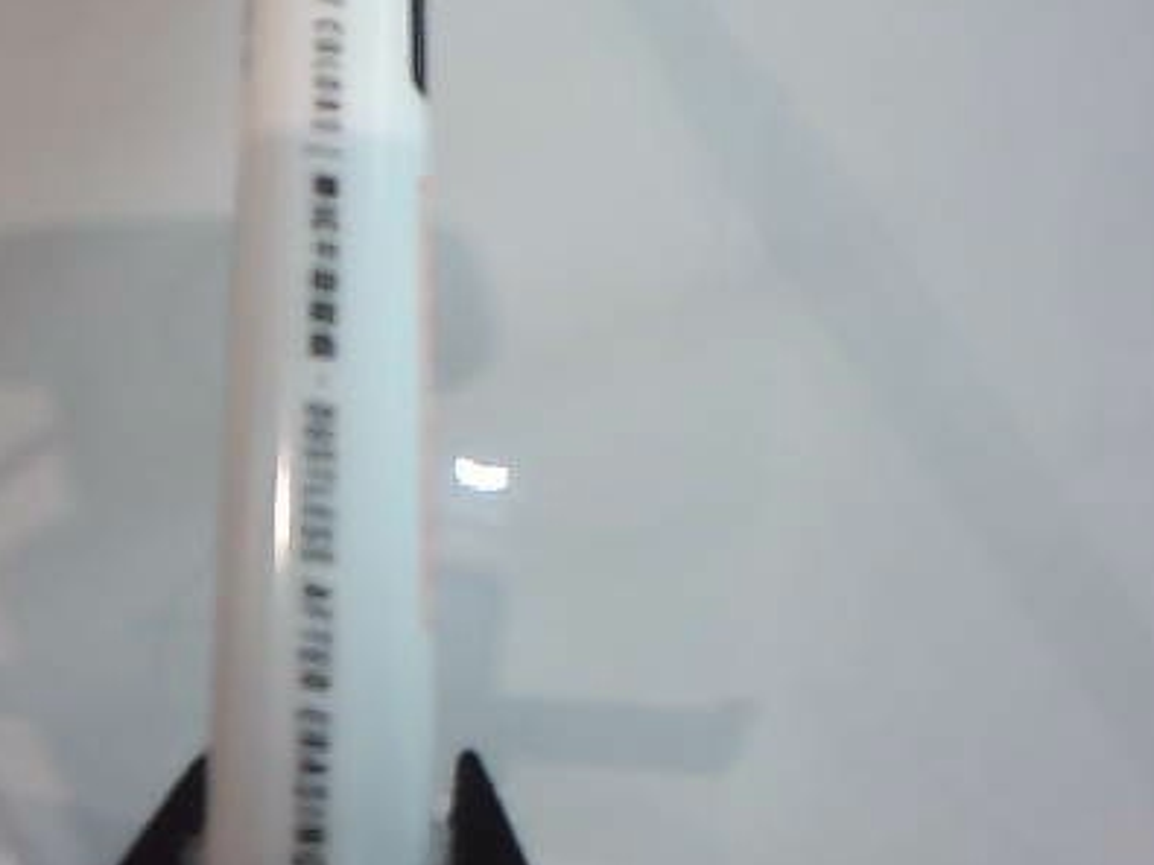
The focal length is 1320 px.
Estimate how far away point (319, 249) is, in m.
0.094
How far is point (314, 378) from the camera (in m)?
0.090
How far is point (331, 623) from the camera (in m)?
0.085
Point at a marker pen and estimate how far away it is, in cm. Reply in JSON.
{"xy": [325, 302], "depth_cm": 9.3}
